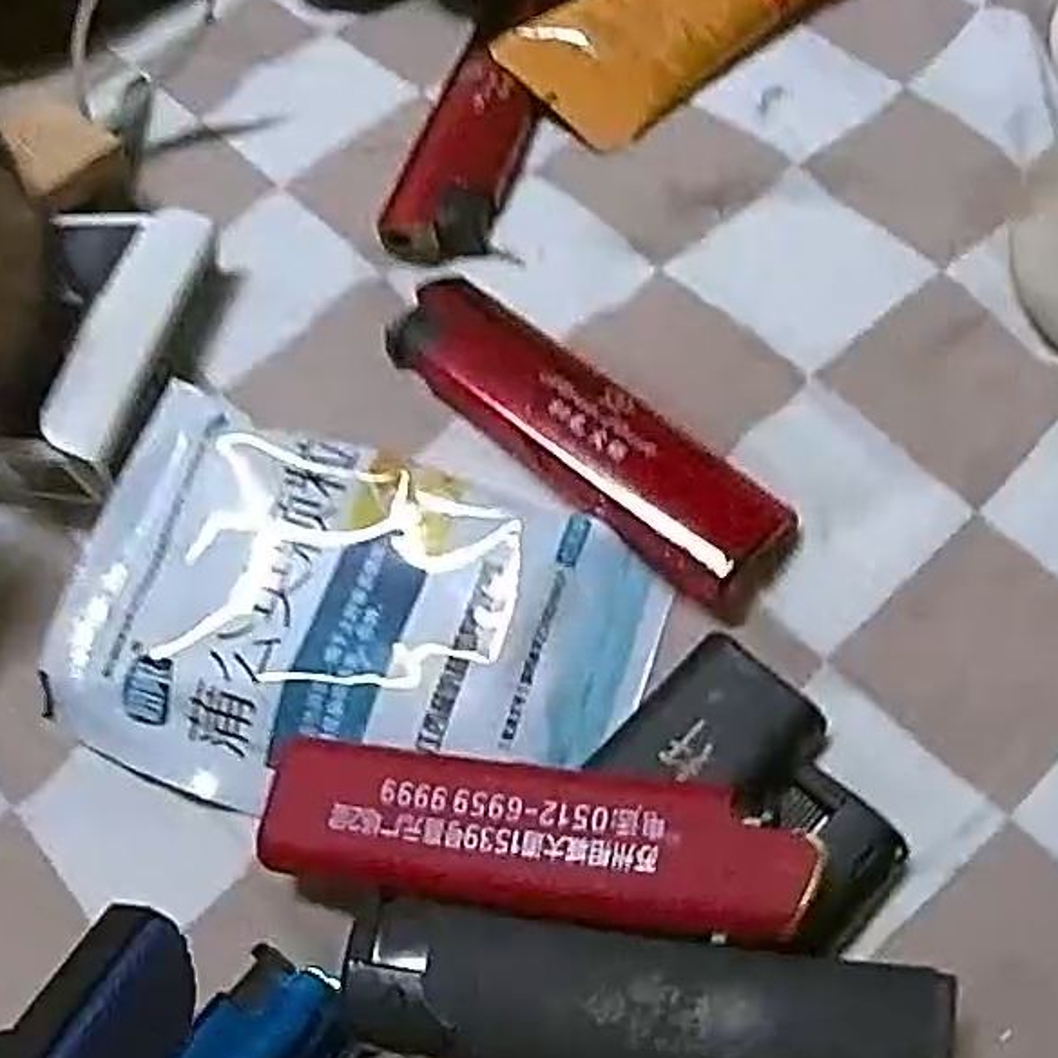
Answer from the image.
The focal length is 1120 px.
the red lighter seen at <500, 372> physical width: 2.1 centimetres
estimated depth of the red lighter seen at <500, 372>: 18.8 centimetres
